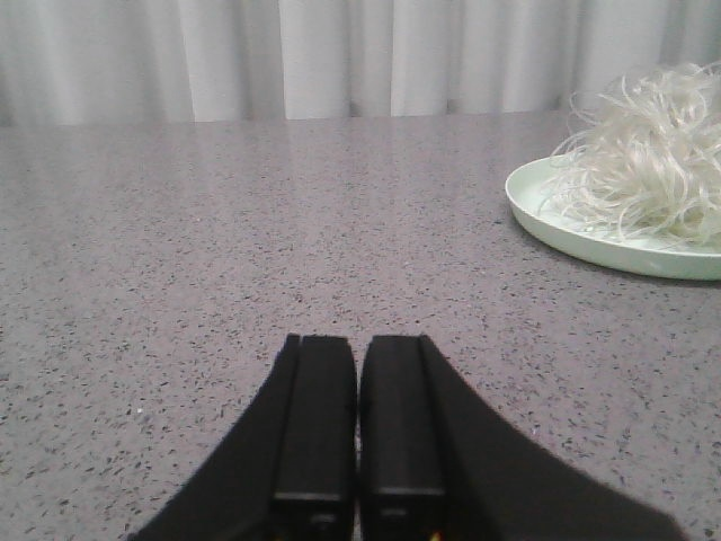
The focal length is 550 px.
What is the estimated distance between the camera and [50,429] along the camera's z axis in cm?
21.2

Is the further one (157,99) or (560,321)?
(157,99)

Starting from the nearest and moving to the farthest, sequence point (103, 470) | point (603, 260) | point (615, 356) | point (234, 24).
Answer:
point (103, 470)
point (615, 356)
point (603, 260)
point (234, 24)

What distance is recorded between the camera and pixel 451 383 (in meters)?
0.093

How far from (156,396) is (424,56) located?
544 millimetres

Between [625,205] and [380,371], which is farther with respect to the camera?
[625,205]

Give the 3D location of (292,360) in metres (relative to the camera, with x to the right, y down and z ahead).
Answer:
(-0.013, 0.021, 0.103)

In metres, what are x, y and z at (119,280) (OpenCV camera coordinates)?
(-0.140, 0.020, 0.321)

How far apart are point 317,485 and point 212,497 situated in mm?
14

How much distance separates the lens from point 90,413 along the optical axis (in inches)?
8.68

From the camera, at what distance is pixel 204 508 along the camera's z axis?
0.213ft

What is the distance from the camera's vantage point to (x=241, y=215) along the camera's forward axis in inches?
15.95

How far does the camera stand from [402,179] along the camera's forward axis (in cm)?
46.5

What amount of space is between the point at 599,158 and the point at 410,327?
0.528 ft

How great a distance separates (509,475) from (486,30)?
68.0 centimetres

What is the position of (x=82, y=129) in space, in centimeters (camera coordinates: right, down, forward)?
(-33.9, -14.2, 67.7)

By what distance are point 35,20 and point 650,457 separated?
0.747 m

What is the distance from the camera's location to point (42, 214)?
420 mm

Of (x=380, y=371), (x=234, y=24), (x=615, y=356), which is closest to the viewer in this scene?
(x=380, y=371)

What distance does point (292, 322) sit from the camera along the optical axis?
27.3 cm

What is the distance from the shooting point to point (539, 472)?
0.069m

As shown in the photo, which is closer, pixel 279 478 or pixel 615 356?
pixel 279 478

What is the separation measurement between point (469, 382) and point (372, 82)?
0.544 meters
